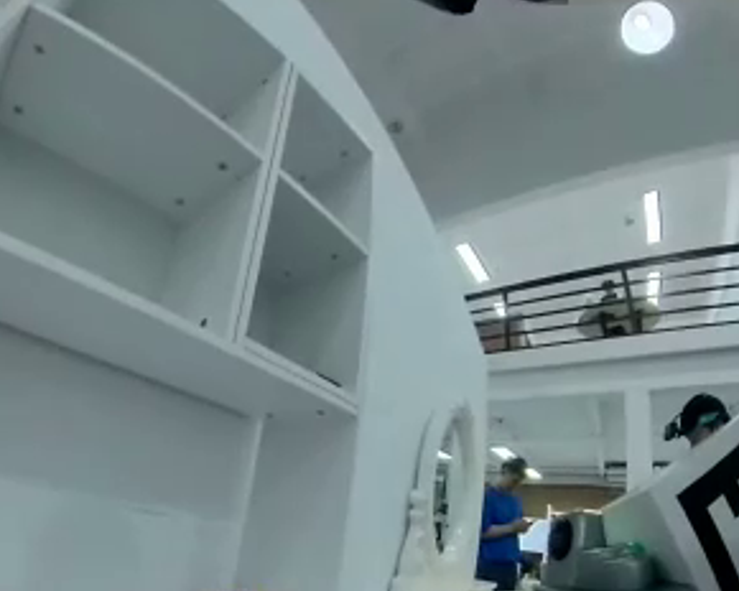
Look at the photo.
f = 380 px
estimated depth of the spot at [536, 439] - 4968 mm
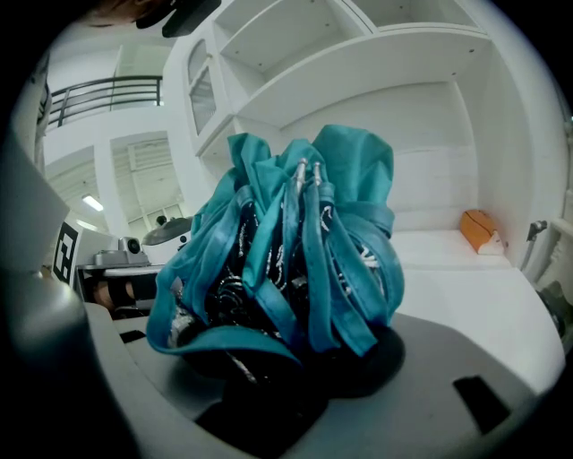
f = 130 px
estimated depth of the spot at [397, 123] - 298 mm
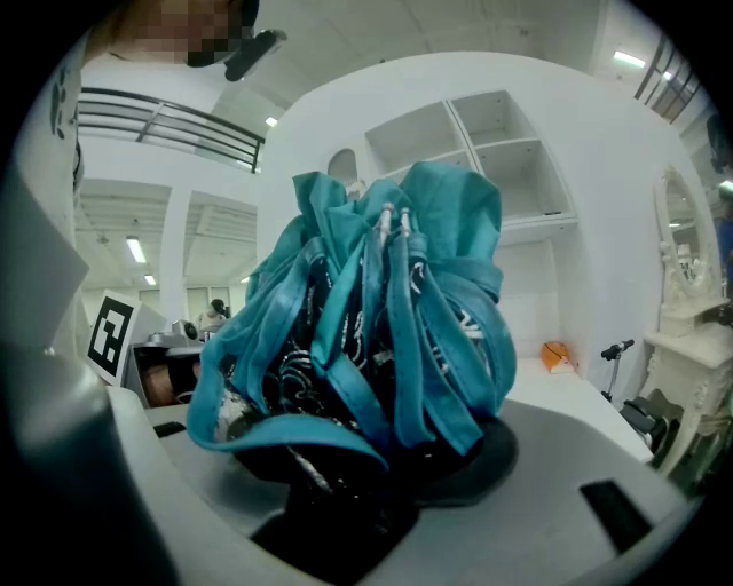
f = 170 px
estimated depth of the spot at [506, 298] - 647 mm
